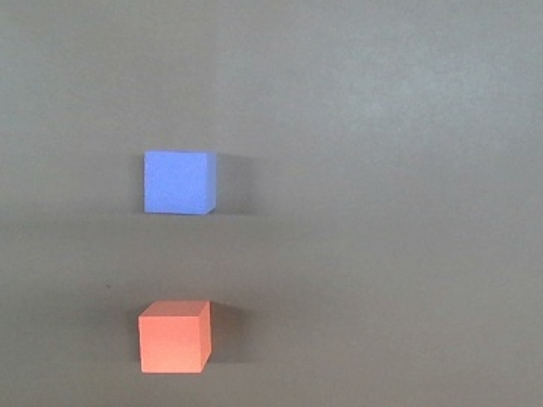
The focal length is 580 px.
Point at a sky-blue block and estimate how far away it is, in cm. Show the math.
Position in the image: (180, 178)
Opposite edges: (145, 182), (214, 182)
Span in pixels = 214 - 145 = 69 px
Actual span ≈ 6.7 cm
Distance = focal length * actual span / span in pixels = 580 * 6.7 / 69 = 56.3 cm
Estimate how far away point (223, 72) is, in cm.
60.0
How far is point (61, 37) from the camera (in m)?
0.597
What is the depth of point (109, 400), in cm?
66.0
